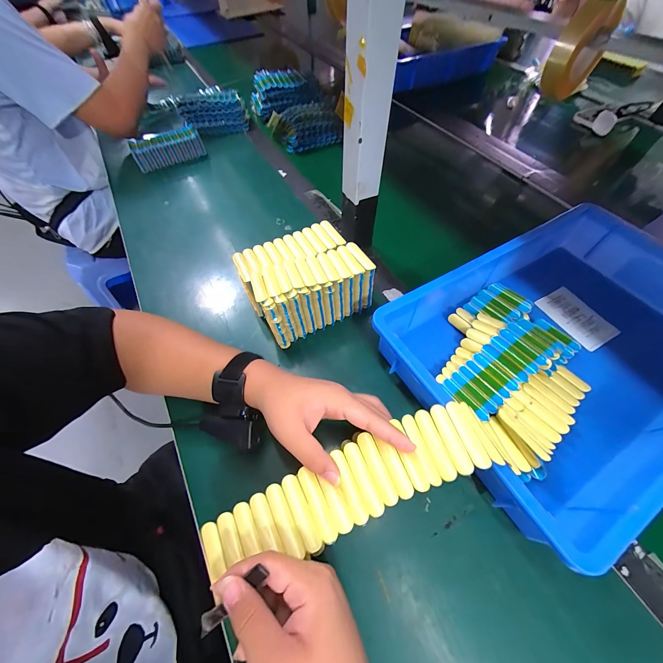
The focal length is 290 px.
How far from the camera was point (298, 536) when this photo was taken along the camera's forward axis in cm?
24.0

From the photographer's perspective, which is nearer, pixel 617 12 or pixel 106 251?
pixel 617 12

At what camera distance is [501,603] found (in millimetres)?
267

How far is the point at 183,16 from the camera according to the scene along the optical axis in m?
1.18

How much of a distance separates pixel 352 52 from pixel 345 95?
0.04m

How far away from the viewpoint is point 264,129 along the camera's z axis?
76.5cm

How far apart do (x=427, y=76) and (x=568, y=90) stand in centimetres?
39.6

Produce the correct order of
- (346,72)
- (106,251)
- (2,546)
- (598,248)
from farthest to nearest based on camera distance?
(106,251), (598,248), (346,72), (2,546)

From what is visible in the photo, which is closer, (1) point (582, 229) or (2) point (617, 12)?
(1) point (582, 229)

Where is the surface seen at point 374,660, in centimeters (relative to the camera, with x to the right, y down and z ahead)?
(3.7, 28.7, 25.0)

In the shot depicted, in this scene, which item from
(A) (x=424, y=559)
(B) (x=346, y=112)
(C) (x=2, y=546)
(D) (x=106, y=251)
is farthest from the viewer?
(D) (x=106, y=251)

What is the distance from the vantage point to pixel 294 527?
244 millimetres

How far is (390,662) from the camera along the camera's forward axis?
0.814 feet

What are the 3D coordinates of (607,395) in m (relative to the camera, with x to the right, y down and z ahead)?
(0.361, 0.083, 0.374)

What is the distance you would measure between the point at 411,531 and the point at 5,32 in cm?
97.8

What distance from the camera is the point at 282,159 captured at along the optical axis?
0.73m

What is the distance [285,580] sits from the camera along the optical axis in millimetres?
204

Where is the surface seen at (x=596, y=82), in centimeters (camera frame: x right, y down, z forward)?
(79.7, -74.9, 86.1)

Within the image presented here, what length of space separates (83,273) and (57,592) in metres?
0.98

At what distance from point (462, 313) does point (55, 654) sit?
0.52 meters

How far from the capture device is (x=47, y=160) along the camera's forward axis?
0.65 metres

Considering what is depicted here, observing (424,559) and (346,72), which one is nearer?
(424,559)

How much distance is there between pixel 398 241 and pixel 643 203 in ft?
2.48
